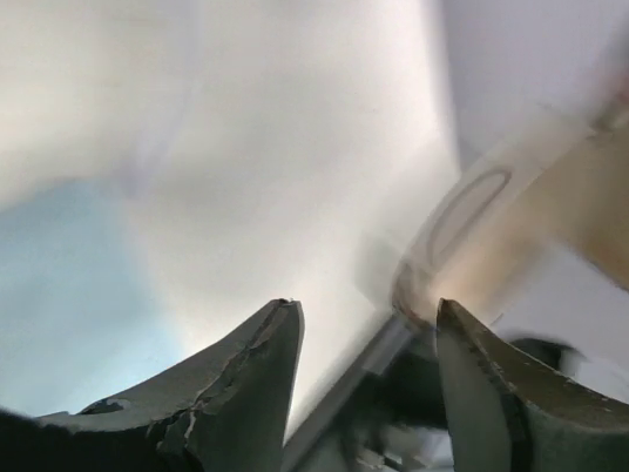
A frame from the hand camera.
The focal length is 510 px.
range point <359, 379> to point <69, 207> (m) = 0.24
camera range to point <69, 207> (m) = 0.19
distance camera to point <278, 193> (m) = 0.29
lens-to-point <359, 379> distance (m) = 0.37
